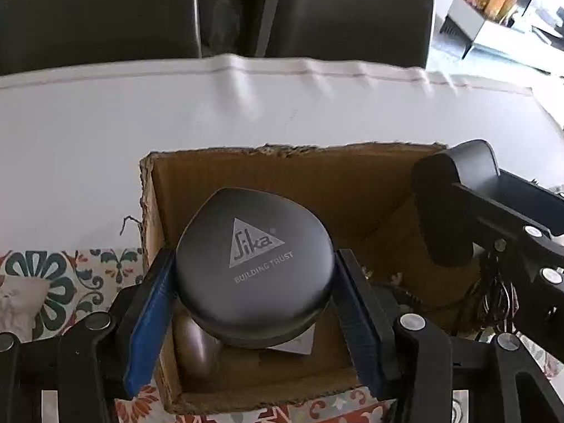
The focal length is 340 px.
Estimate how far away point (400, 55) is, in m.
0.717
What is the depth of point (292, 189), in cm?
25.2
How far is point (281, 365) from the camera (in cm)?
26.5
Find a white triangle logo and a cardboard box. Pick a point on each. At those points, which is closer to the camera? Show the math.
White triangle logo: pixel (250, 242), depth ≈ 10.5 cm
Cardboard box: pixel (358, 189), depth ≈ 27.1 cm
Depths: 10.5 < 27.1
Answer: white triangle logo
